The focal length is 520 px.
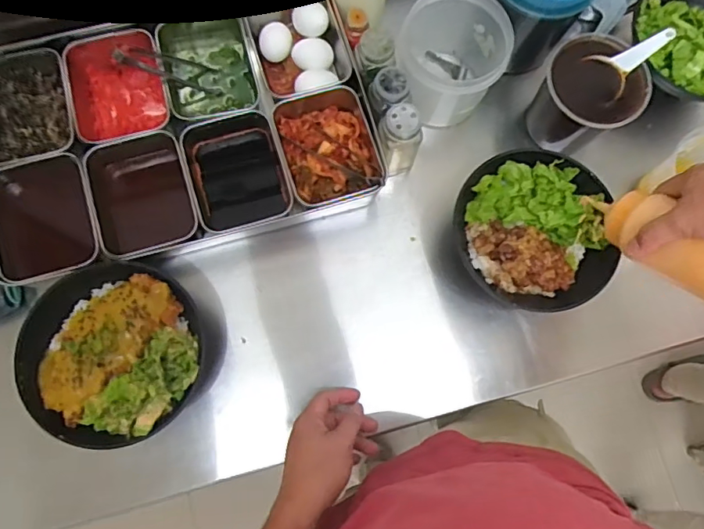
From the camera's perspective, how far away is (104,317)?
53.0 cm

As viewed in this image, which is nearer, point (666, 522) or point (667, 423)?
point (666, 522)

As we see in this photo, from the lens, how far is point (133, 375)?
52.9 cm

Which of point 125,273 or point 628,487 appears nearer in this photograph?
point 125,273

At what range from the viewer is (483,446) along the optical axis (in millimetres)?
534

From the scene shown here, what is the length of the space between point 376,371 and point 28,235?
833 mm

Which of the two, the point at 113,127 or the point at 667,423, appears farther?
the point at 667,423

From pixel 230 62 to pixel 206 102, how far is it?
0.058 meters

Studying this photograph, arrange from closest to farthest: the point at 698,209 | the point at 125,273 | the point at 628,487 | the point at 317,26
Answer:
the point at 698,209 < the point at 125,273 < the point at 317,26 < the point at 628,487

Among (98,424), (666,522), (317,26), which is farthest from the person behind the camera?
(666,522)

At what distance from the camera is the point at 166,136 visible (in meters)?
0.583

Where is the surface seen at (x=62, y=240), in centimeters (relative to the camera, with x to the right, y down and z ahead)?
(-36.0, -3.0, 63.9)

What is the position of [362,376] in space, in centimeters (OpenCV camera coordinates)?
(2.5, 26.9, 123.5)

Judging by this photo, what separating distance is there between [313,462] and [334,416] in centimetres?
7.8

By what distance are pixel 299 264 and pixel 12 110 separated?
71.0 centimetres

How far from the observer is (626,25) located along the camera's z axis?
63.3 cm

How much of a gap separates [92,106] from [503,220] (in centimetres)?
50.5

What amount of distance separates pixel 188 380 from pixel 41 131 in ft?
1.180

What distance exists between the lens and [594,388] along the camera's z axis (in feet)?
4.502

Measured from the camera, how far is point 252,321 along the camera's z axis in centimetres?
137.7

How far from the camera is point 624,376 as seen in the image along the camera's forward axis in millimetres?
1377

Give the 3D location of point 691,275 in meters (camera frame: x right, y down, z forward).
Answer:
(0.288, 0.009, 0.436)

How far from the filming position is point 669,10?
0.660m
